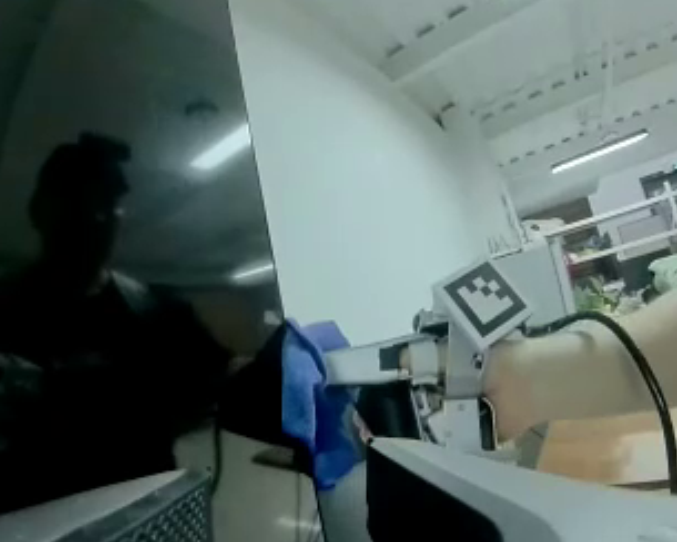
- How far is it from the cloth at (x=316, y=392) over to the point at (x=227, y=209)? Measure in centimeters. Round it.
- 16cm
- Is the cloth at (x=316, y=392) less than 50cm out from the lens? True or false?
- true
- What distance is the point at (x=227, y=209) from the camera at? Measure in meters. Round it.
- 0.24m
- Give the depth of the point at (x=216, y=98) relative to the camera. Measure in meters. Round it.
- 0.26m
